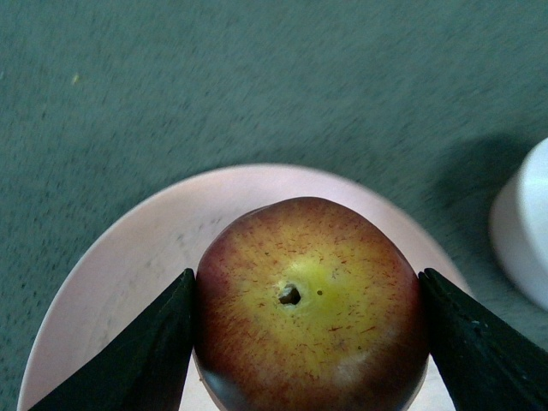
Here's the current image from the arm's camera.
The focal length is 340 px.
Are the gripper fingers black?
Yes, both are black
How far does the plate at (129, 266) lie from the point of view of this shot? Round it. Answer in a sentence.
I'd say 7in.
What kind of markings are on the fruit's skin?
Reddish streaks and speckles over yellow
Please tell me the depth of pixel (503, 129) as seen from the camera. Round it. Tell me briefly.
Roughly 10in from the viewpoint.
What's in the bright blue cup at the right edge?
Can't see inside, and it's white, not blue
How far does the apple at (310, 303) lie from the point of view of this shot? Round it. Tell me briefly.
Roughly 3in from the viewpoint.
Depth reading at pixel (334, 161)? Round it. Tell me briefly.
Around 9in.
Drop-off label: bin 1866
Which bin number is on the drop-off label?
Bin 1866
